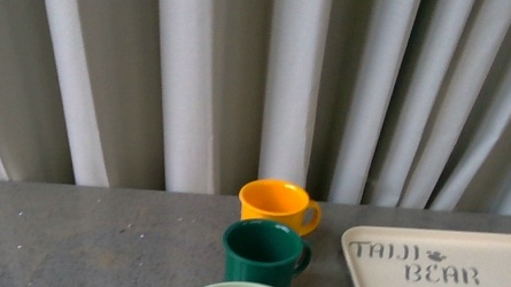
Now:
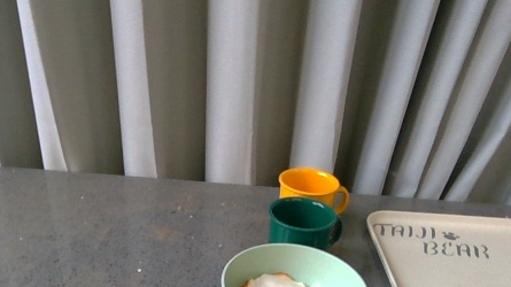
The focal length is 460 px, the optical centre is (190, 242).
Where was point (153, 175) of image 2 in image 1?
[104, 184]
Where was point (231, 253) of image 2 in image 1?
[182, 284]
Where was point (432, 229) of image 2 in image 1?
[415, 247]
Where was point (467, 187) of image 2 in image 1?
[456, 195]
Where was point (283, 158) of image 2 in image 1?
[251, 163]
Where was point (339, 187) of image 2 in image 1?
[309, 203]
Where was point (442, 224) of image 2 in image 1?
[427, 241]
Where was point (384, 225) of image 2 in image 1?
[361, 243]
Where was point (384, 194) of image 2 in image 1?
[363, 203]
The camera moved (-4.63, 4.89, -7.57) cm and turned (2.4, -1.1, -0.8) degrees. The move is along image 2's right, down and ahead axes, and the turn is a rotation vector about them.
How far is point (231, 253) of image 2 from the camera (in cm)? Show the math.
Same point in image 1: (182, 284)
Lens distortion: small
With the camera's turn undone = (182, 284) rotated by (-2.4, 1.1, 0.8) degrees = (190, 303)
Shift in y = 303 - 253 = 50 px
Pixels from centre = 303 - 242 = 61 px
Depth = (focal length · move down - pixels from centre · move ahead) / shift = (460 · 4.89 - 61 · (-7.57)) / 50 = (2249.4 - (-461.77)) / 50 = 2711.17 / 50 = 54.2 cm
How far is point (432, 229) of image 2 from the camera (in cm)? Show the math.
Same point in image 1: (415, 247)
Lens distortion: small
With the camera's turn undone = (415, 247) rotated by (-2.4, 1.1, 0.8) degrees = (426, 270)
Shift in y = 270 - 229 = 41 px
Pixels from centre = 270 - 242 = 28 px
Depth = (focal length · move down - pixels from centre · move ahead) / shift = (460 · 4.89 - 28 · (-7.57)) / 41 = (2249.4 - (-211.96)) / 41 = 2461.36 / 41 = 60.0 cm
